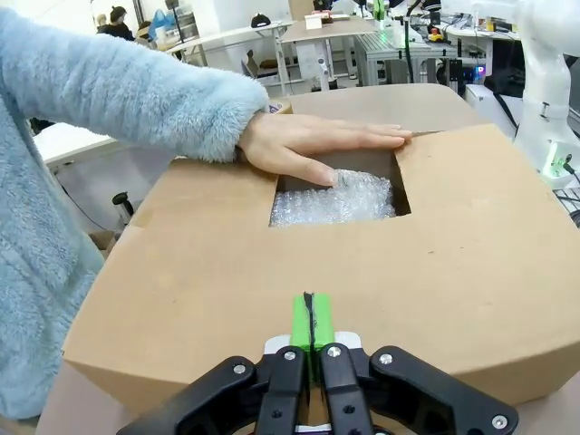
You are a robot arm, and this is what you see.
distance camera pixel <391, 356>
Report lengths in inches. Leave out the unit. 3.8
Is it the case that pixel <237, 124> is closer to the camera than pixel <284, 268>? Return a boolean. False
Can you tell how far pixel <536, 81> is from the camera in inches? Leave out the unit. 19.2
Which is closer to the camera if you compare pixel <55, 46> and pixel <348, 76>? pixel <55, 46>
What depth does the camera see pixel <223, 49> at in inches? Leave out the unit. 135.5
Estimate the real-world distance between pixel <223, 49> and pixel <536, 81>. Report lengths in inches. Leave out the unit. 143.9
